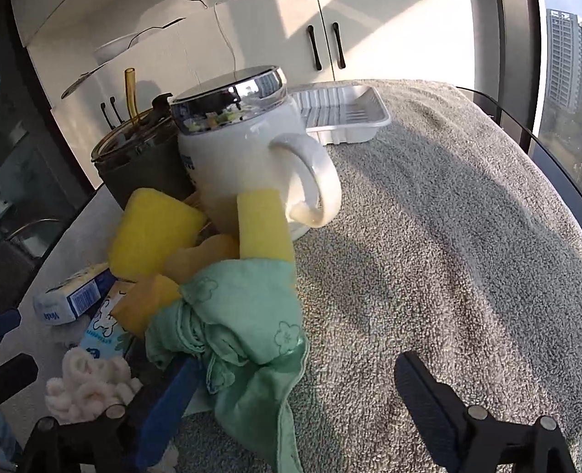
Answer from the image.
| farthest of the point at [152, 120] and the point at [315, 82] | the point at [315, 82] |
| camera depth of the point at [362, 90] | 404 millimeters |
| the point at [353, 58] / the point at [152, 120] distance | 605 millimeters |
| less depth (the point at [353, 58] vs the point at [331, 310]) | the point at [331, 310] |
